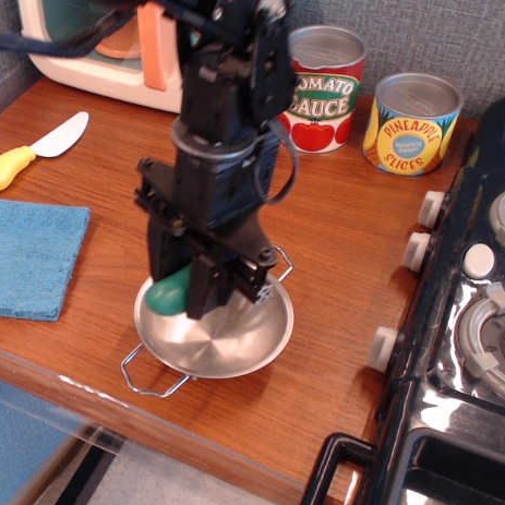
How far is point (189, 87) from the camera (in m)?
0.296
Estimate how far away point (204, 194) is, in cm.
32.0
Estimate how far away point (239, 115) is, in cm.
29.5
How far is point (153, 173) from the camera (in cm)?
35.9
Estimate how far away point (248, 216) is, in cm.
33.9
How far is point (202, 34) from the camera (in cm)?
30.1
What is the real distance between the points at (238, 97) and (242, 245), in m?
0.073
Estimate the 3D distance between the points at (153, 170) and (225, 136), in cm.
7.3
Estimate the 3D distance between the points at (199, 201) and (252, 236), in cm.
3.2
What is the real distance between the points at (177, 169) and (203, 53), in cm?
6.0
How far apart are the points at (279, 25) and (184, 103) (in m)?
0.056
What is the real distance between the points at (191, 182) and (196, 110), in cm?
3.9
